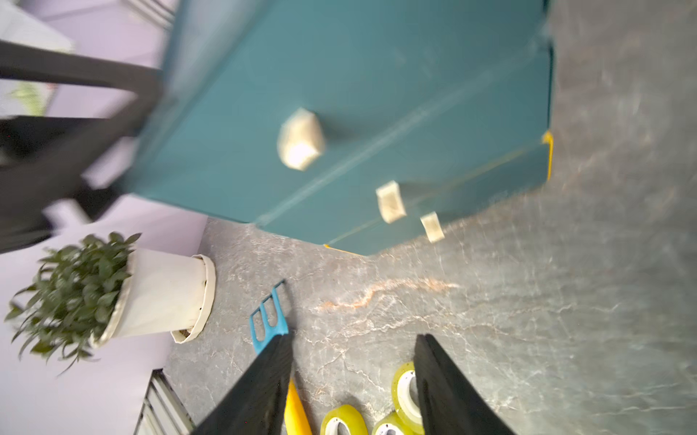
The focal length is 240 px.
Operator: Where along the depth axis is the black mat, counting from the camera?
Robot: I can't answer that: there isn't a black mat in the photo.
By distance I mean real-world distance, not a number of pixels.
Operator: How far would I have to move to get from the spot at (158, 152) to the spot at (559, 202) in a straight line?
Robot: The estimated distance from the spot at (559, 202) to the spot at (158, 152) is 26.2 cm.
Operator: Measure how much further back the spot at (146, 320) is relative to the spot at (171, 89).
Robot: From the camera, the spot at (146, 320) is more distant than the spot at (171, 89) by 31.1 cm.
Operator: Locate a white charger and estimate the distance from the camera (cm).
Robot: I don't see the white charger anywhere in the frame.
Operator: Find a yellow handle. Give the pixel, then the depth in cm.
Robot: (295, 413), 27.1 cm
